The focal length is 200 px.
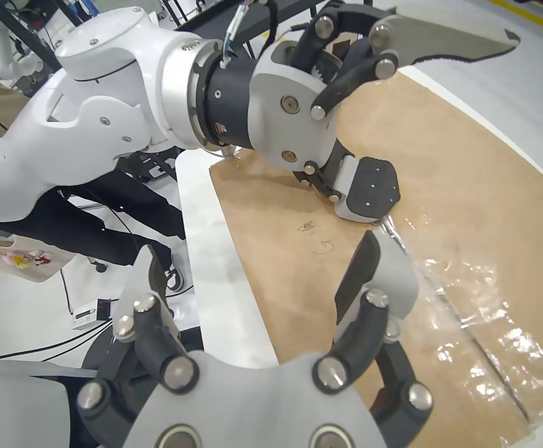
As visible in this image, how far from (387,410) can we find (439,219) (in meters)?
0.157

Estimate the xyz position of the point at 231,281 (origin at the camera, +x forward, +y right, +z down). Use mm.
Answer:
(357, -58, 104)

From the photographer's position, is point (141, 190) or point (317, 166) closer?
point (317, 166)

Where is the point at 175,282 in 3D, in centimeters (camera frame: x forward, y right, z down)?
(106.5, -46.2, 31.6)

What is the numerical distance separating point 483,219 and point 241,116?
20.1 centimetres

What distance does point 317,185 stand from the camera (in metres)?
0.168

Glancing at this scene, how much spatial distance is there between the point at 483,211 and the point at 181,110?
0.788 feet

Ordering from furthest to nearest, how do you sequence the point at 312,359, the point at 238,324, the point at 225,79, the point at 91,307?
the point at 91,307 → the point at 238,324 → the point at 225,79 → the point at 312,359

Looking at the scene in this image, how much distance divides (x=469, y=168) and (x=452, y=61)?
5.259 ft

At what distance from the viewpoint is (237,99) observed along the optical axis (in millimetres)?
126

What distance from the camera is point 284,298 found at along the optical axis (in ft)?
0.549

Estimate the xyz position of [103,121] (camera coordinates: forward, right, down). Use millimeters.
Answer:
(161, -131, -82)

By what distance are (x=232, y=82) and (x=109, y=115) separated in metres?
0.106

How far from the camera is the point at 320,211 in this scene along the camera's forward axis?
18.5cm

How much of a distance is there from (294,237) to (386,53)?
13.7 cm

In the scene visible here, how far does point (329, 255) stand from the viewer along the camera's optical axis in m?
0.170

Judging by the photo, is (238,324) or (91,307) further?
(91,307)

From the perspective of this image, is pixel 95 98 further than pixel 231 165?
No

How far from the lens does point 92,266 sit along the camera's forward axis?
1315 mm

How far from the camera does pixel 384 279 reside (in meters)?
0.074

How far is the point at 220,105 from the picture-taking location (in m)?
0.131

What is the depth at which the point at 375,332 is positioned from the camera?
6.5cm

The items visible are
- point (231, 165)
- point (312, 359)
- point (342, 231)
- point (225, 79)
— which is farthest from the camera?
point (231, 165)
